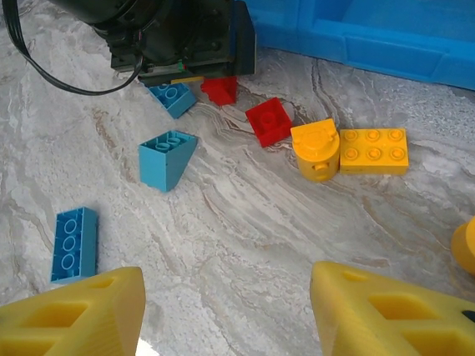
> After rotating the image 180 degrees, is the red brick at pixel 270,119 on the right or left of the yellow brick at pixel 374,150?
right
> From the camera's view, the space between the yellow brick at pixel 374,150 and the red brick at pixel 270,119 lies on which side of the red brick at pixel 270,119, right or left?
right
